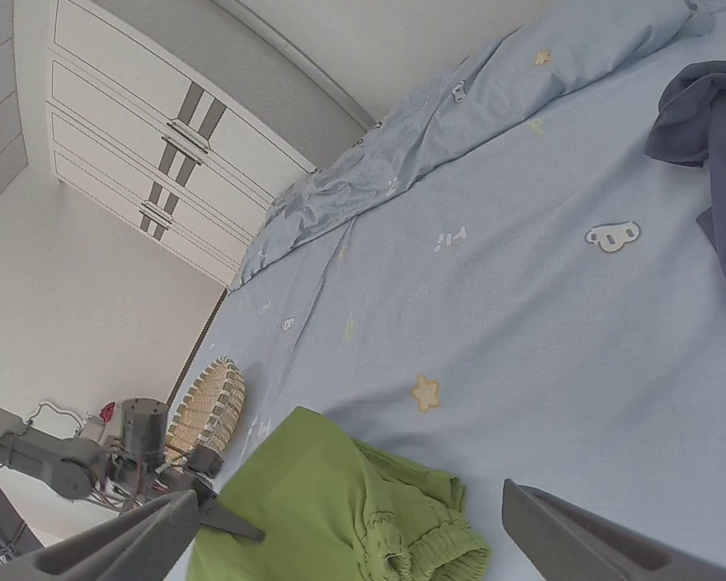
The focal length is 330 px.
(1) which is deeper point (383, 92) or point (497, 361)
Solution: point (383, 92)
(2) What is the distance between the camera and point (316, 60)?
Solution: 148.7 centimeters
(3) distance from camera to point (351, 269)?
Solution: 63.6 centimeters
